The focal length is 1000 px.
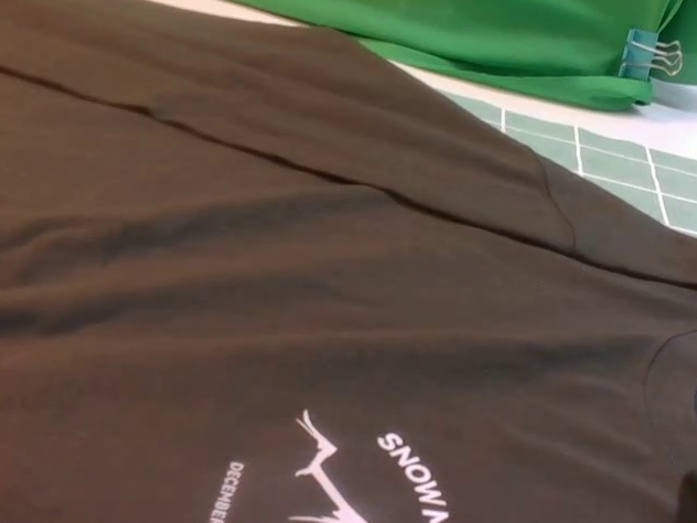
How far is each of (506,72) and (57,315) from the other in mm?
398

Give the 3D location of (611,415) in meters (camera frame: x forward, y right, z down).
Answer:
(0.399, 0.107, 0.063)

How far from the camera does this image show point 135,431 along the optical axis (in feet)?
1.135

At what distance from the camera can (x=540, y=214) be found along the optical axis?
52.6cm

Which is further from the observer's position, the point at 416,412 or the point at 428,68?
the point at 428,68

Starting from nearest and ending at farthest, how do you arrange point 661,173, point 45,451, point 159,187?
point 45,451 → point 159,187 → point 661,173

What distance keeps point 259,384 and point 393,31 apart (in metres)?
0.373

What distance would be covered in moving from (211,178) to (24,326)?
0.138 meters

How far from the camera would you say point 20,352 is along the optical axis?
1.205 ft

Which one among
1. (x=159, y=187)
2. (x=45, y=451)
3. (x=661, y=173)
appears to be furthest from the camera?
(x=661, y=173)

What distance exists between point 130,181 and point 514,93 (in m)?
0.299

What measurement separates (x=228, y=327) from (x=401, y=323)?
7.3 centimetres

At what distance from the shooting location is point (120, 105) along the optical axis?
20.76 inches

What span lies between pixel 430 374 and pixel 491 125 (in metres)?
0.263

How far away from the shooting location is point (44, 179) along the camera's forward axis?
1.510ft

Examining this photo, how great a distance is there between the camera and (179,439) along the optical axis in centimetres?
34.7

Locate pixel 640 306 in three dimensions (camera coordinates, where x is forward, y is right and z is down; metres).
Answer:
(0.471, 0.140, 0.021)

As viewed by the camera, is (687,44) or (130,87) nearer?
(130,87)

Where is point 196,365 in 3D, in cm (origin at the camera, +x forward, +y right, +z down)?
(37.9, -5.6, 3.9)

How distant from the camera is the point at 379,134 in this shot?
1.845 feet

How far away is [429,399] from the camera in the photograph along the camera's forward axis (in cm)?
38.6

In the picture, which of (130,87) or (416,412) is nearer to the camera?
(416,412)

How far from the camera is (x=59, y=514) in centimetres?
31.3
